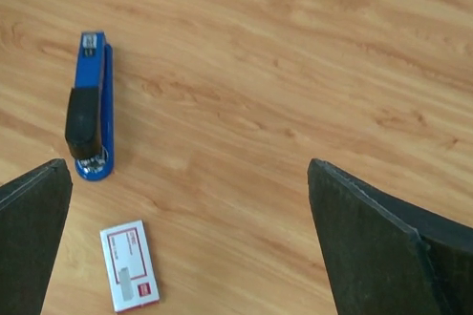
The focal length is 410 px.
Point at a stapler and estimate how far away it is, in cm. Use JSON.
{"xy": [89, 116], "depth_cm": 35.1}
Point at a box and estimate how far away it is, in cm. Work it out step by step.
Pixel: (131, 275)
Edge pixels: (119, 225), (138, 306)
Size in the image = √((138 - 119)² + (306 - 225)²) = 83 px
Real size ≈ 6.9 cm
Distance = focal length · real size / size in the image = 410 · 6.9 / 83 = 34.1 cm
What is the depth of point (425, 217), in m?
0.090
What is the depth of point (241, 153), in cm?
40.9
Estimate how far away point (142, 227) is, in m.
0.367
